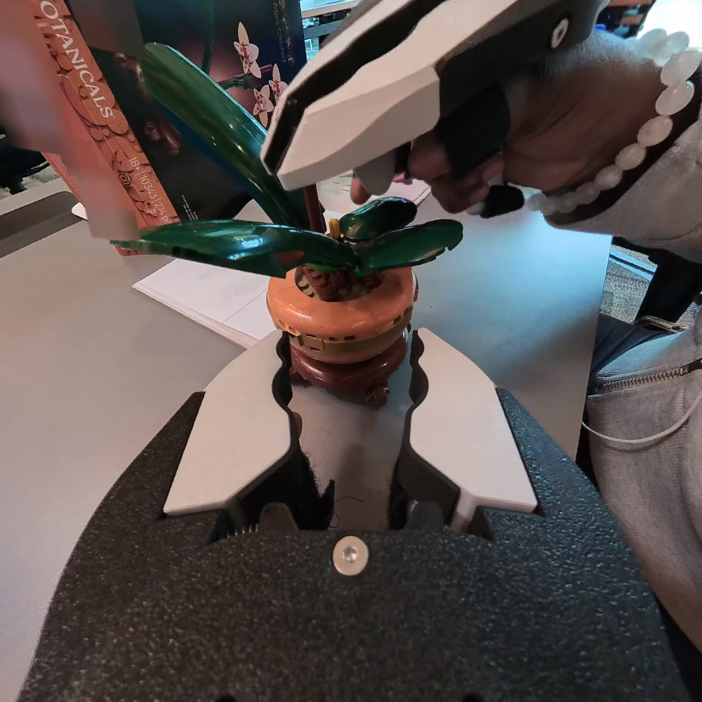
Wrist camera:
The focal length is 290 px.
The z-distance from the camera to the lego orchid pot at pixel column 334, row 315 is 11.9 centimetres.
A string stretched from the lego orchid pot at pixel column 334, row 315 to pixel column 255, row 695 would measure 10.0 centimetres.
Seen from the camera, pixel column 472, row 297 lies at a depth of 24.2 centimetres.
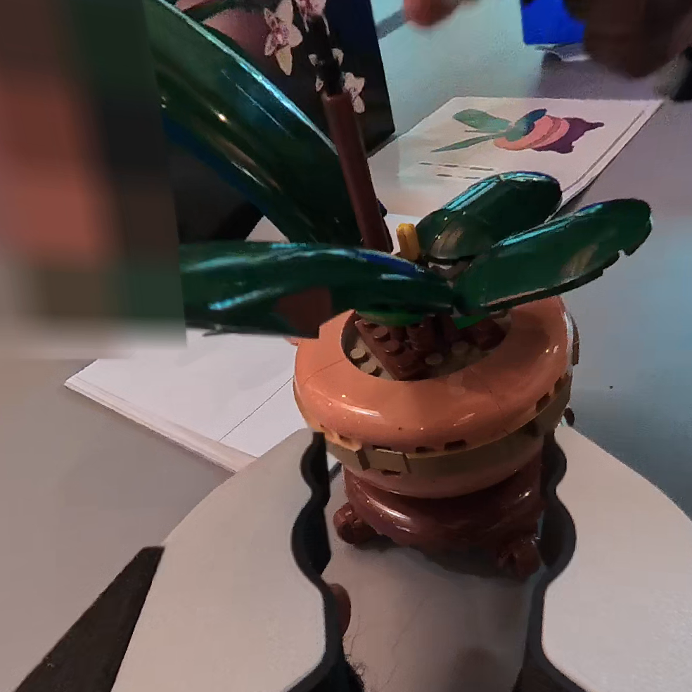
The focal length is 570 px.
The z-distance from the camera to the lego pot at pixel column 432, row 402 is 12.7 centimetres.
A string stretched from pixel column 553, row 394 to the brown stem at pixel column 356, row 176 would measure 6.5 centimetres.
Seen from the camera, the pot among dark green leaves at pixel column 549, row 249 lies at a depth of 11.7 centimetres.
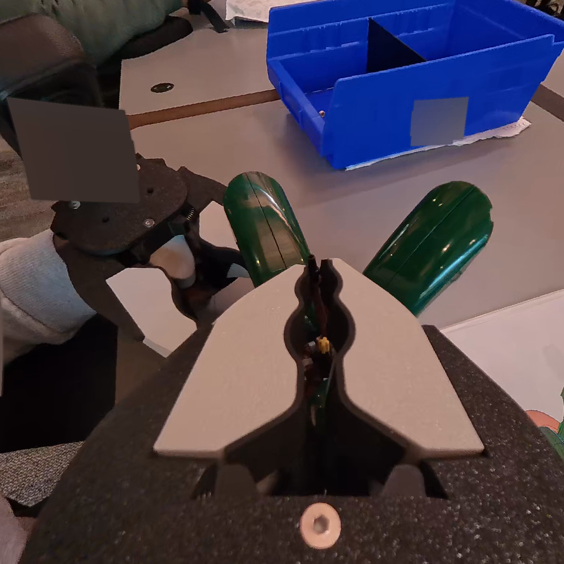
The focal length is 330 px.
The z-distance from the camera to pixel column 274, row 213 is 16.3 centimetres.
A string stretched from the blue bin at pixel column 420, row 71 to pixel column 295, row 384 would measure 35.3 centimetres.
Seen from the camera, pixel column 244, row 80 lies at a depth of 55.3 centimetres.
